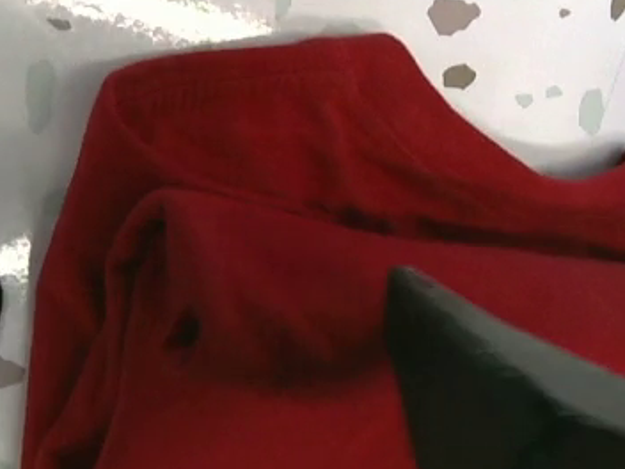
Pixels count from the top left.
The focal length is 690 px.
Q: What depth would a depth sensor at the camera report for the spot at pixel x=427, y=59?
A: Approximately 8.6 in.
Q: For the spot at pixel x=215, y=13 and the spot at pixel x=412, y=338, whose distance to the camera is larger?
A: The spot at pixel x=215, y=13.
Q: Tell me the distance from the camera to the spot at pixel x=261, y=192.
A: Approximately 7.5 in.
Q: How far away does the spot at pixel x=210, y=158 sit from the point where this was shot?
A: Approximately 7.1 in.
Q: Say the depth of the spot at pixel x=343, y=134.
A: Approximately 7.9 in.
